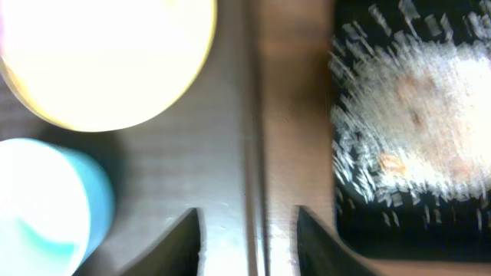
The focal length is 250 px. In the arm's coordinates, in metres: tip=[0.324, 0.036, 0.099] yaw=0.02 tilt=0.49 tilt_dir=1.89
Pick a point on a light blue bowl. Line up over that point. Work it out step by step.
Light blue bowl: at (57, 196)
Going straight down, the gripper lands at: (263, 185)
Gap right in the image: about -0.192 m
Gap up in the image: about -0.017 m
Image right, in the arm's axes = (cos(yaw), sin(yaw)) = (cos(0.02), sin(0.02)) = (1.000, 0.020)
Image up, in the arm's axes = (-sin(yaw), cos(yaw)) = (-0.020, 1.000)
Move = gap right * image right + gap up * image up = -0.192 * (1.000, 0.020) + (-0.017) * (-0.020, 1.000) = (-0.192, -0.021) m
Target = tip + move = (0.324, 0.036) + (-0.192, -0.021) = (0.132, 0.015) m
Length of the move = sqrt((-0.192)^2 + (-0.021)^2) = 0.193 m
Lined up before moving (within 0.02 m)? 0.193 >= 0.02, so no
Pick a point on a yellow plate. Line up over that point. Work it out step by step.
Yellow plate: at (104, 57)
Going straight down, the gripper lands at: (263, 185)
Gap right in the image: about -0.141 m
Gap up in the image: about 0.109 m
Image right, in the arm's axes = (cos(yaw), sin(yaw)) = (cos(0.02), sin(0.02)) = (1.000, 0.020)
Image up, in the arm's axes = (-sin(yaw), cos(yaw)) = (-0.020, 1.000)
Move = gap right * image right + gap up * image up = -0.141 * (1.000, 0.020) + 0.109 * (-0.020, 1.000) = (-0.143, 0.106) m
Target = tip + move = (0.324, 0.036) + (-0.143, 0.106) = (0.181, 0.142) m
Length of the move = sqrt((-0.143)^2 + 0.106^2) = 0.178 m
Lined up before moving (within 0.02 m)? 0.178 >= 0.02, so no
